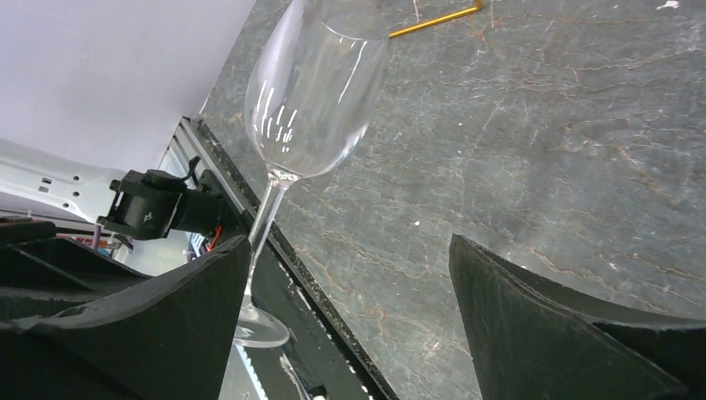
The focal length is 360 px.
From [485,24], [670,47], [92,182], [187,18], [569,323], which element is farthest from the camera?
[187,18]

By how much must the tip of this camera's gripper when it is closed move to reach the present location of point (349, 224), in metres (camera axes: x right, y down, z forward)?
(-0.001, 0.007, 0.234)

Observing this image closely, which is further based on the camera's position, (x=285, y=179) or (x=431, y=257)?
(x=431, y=257)

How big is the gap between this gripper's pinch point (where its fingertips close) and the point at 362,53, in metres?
0.09

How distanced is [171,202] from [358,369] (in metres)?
0.31

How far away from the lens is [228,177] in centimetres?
57.4

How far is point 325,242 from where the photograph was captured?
1.316 ft

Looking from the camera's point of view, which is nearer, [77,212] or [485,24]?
[485,24]

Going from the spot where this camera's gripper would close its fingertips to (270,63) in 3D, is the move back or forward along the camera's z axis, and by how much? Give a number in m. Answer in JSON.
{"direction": "forward", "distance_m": 0.027}

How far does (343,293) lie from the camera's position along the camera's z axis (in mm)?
368

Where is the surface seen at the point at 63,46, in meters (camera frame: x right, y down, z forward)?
(-0.473, -0.255, 0.585)

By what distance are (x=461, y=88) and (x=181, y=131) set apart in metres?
0.61

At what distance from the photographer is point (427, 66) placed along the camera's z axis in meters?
0.36

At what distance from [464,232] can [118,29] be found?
0.67m

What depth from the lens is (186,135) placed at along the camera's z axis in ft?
2.36

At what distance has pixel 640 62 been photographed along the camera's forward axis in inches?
9.53

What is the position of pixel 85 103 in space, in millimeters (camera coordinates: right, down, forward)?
(-480, -176, 643)

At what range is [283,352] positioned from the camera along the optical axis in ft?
1.32

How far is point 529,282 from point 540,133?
0.723 ft

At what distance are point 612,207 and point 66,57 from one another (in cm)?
78.0

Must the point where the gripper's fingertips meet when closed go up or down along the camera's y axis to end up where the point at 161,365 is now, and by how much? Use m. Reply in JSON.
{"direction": "down", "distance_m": 0.020}

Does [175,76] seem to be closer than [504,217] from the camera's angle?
No

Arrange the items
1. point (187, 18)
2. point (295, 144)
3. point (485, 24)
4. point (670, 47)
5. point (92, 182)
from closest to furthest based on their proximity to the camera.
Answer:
point (295, 144) < point (670, 47) < point (485, 24) < point (92, 182) < point (187, 18)

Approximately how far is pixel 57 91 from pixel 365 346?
0.67 metres

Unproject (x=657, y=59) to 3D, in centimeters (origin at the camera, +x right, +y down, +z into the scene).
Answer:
(20.3, -9.4, 23.6)

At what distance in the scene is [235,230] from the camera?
1.680ft

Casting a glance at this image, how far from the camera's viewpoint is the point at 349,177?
0.40 m
